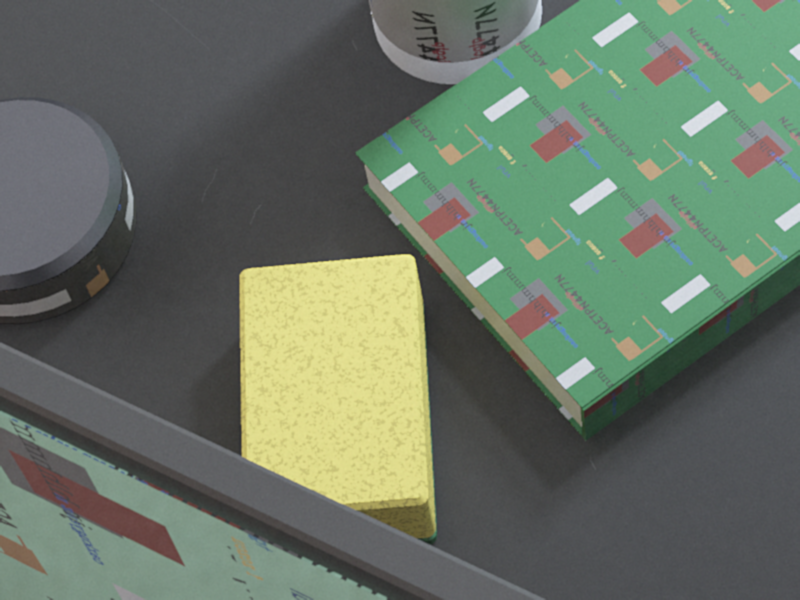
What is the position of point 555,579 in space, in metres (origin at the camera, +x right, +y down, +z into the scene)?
(0.054, 0.098, 0.784)

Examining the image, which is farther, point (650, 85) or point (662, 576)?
point (650, 85)

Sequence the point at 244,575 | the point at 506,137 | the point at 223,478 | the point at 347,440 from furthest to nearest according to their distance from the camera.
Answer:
1. the point at 506,137
2. the point at 347,440
3. the point at 244,575
4. the point at 223,478

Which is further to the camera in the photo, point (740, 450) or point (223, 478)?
point (740, 450)

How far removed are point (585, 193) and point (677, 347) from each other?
0.229 ft

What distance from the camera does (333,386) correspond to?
0.785 meters

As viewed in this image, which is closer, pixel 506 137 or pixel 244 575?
pixel 244 575

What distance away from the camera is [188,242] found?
0.865 metres

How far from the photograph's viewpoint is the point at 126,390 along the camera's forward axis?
32.94 inches

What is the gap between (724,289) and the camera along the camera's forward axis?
80.2cm

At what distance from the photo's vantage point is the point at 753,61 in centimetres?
84.6

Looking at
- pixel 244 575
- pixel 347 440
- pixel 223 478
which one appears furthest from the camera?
pixel 347 440

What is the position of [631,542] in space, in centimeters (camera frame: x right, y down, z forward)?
(8.1, 8.5, 78.8)

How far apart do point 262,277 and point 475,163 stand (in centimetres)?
9.3

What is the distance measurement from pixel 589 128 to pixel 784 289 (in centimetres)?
9.4

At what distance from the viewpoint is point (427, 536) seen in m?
0.787

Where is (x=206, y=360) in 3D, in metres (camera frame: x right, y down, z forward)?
(-0.072, 0.023, 0.839)

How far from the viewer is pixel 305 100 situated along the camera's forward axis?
89.0 cm

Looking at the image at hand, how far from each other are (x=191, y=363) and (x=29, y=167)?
96 millimetres

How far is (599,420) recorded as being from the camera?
2.631ft

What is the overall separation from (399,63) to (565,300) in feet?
0.457

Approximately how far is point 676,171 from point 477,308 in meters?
0.089

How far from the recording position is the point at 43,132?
0.853 meters
